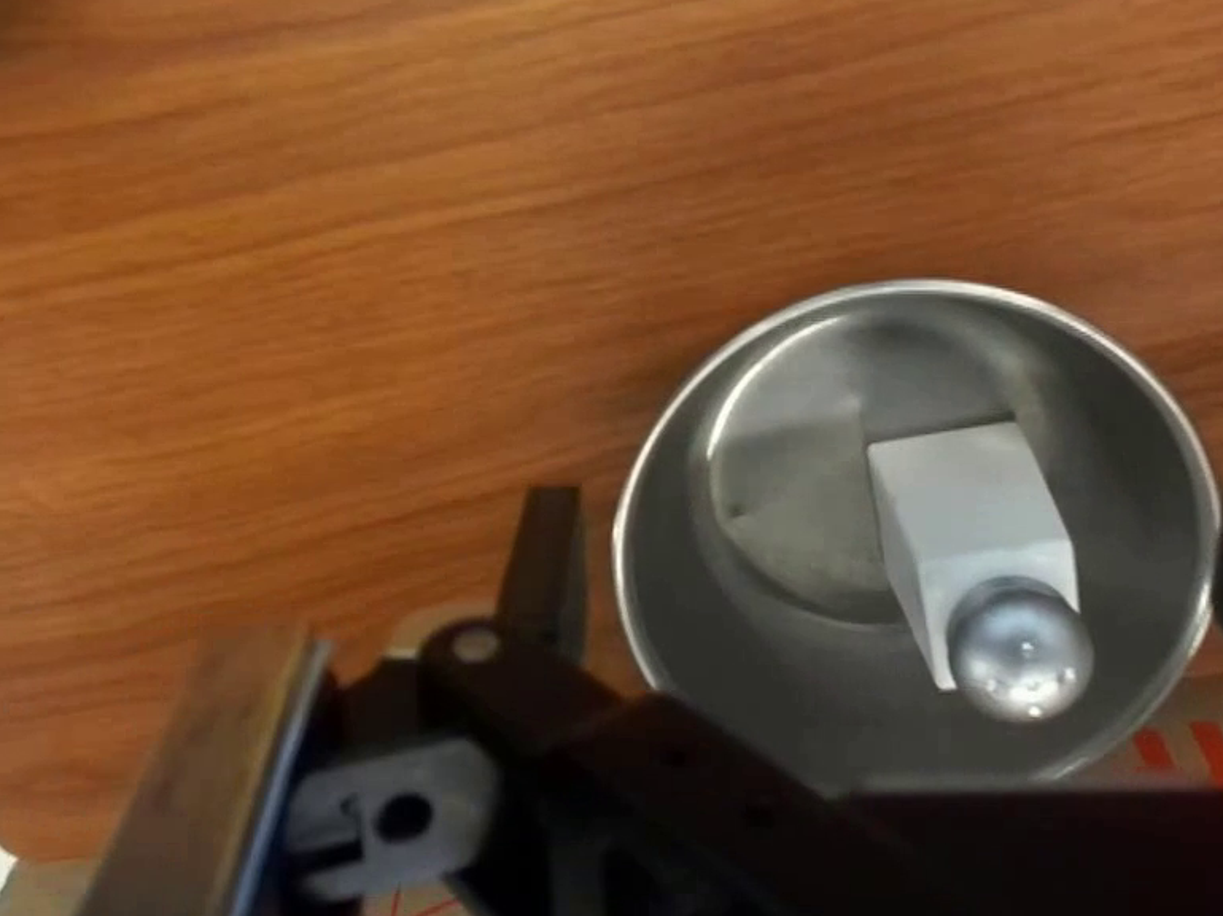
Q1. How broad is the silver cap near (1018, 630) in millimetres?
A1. 26

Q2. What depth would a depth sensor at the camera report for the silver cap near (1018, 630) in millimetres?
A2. 213

